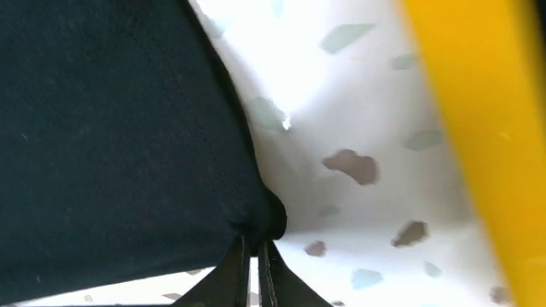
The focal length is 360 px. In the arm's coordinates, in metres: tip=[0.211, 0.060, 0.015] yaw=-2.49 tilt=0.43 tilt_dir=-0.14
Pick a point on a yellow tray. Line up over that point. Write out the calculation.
Yellow tray: at (473, 20)
Going straight down, the gripper lands at: (261, 232)
Error right in the picture ≈ 0.058 m
Error up in the picture ≈ 0.086 m
Picture right, in the arm's axes = (cos(yaw), sin(yaw)) = (cos(-2.49), sin(-2.49)) = (-0.795, -0.606)
Picture up, in the arm's axes = (-sin(yaw), cos(yaw)) = (0.606, -0.795)
Move = error right × picture right + error up × picture up = 0.058 × (-0.795, -0.606) + 0.086 × (0.606, -0.795) = (0.006, -0.104) m
New position = tip + move = (0.211, 0.060) + (0.006, -0.104) = (0.217, -0.044) m
Distance to move = √(0.006² + (-0.104)²) = 0.104 m
Lined up to begin with (within 0.02 m)? 0.104 ≥ 0.02, so no
